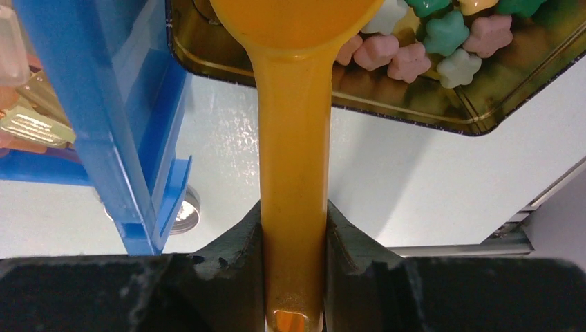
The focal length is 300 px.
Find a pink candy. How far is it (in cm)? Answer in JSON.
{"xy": [491, 34], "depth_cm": 15.5}
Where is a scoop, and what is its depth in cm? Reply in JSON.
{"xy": [291, 32], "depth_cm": 7.9}
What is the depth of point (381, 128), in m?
0.23
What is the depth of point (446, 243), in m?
0.41
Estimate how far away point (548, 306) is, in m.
0.03
